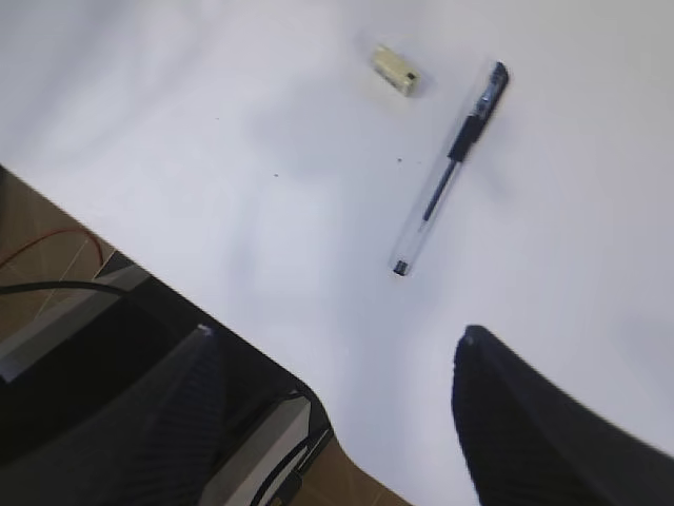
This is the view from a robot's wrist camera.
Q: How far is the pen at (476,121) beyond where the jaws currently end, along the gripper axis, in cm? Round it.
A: 23 centimetres.
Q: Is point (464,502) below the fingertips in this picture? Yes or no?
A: Yes.
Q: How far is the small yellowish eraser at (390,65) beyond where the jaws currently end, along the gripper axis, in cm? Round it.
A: 24 centimetres.
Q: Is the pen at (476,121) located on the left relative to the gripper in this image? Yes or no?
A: No.
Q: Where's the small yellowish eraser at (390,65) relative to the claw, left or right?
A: Right.
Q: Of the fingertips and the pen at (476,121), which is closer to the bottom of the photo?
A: The fingertips.
